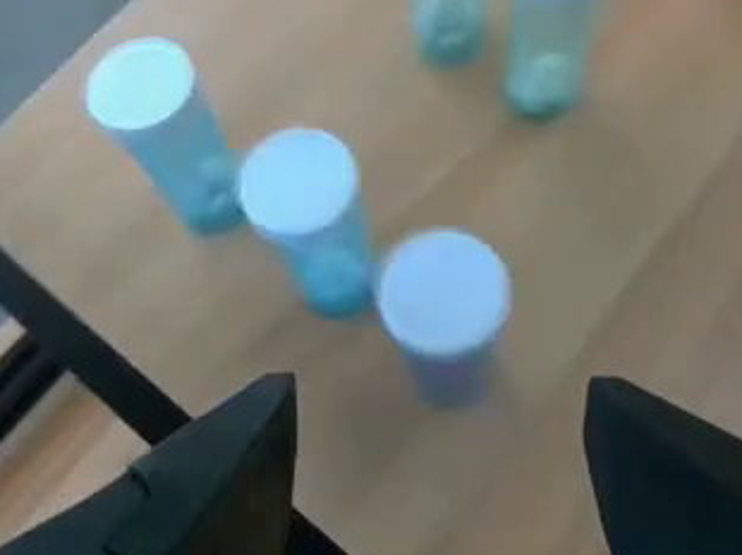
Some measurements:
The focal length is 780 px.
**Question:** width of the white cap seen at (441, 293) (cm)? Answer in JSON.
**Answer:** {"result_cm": 2.7}

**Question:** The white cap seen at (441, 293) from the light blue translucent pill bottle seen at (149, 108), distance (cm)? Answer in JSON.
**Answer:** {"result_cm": 8.2}

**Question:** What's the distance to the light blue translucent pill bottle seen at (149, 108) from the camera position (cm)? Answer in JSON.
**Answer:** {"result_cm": 18.1}

